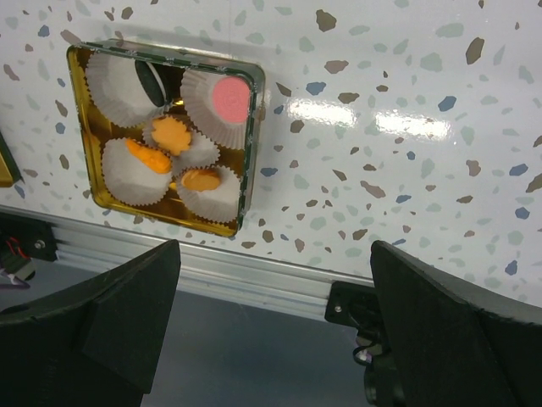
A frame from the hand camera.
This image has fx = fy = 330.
Prompt: If I poke the paper cup at (132, 182) on its right side, will it slide toward the centre of the photo?
Response: no

Prompt: Suppose the image were accidentally flipped top-to-bottom. On which side of centre would the paper cup at (132, 182) then be, right or left?
Response: left

